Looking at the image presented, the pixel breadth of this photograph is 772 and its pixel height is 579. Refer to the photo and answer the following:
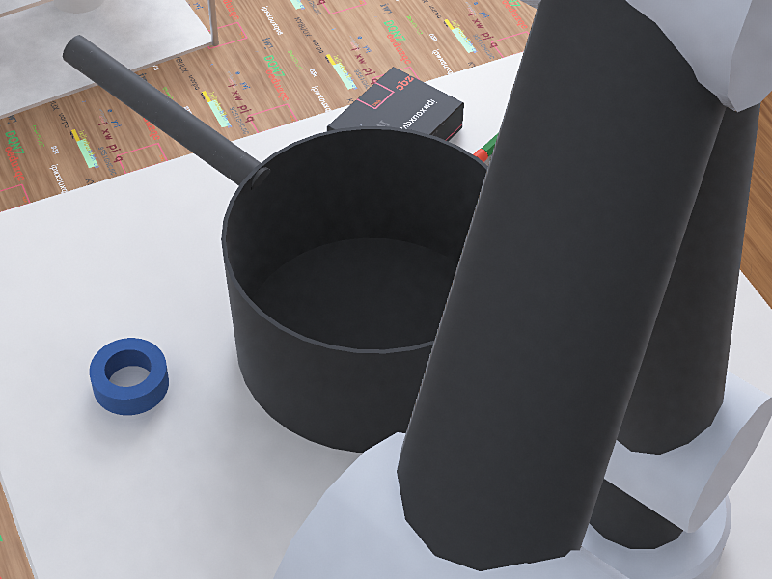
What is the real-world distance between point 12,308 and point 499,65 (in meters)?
0.454

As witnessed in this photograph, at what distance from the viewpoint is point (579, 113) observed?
1.580ft

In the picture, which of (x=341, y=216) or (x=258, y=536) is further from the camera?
(x=341, y=216)

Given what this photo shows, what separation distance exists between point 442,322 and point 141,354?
557 mm

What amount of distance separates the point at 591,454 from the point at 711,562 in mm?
455

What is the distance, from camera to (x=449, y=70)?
2299mm

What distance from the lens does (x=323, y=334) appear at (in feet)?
3.510

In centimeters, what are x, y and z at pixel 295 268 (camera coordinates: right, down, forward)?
(-6.7, -1.5, 110.9)

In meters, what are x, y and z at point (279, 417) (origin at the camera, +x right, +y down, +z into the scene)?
(-0.073, 0.087, 1.019)

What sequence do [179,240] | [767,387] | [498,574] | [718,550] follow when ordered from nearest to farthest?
[498,574]
[718,550]
[767,387]
[179,240]

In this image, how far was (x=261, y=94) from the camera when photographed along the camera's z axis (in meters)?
2.259

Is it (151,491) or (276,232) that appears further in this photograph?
(276,232)

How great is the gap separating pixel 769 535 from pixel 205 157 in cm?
45.4

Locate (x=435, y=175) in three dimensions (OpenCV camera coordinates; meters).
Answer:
(0.035, -0.081, 1.065)

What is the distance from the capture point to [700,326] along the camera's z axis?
0.700 meters

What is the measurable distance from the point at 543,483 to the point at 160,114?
0.606 meters

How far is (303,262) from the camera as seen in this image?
43.79 inches

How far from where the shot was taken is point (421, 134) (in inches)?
41.07

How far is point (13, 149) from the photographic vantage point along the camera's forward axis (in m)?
2.177

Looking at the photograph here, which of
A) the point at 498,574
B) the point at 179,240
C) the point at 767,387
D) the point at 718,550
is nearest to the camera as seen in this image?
the point at 498,574

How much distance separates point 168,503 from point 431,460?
0.508m

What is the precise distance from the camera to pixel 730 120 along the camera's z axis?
1.828 ft

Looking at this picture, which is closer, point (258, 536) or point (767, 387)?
point (258, 536)
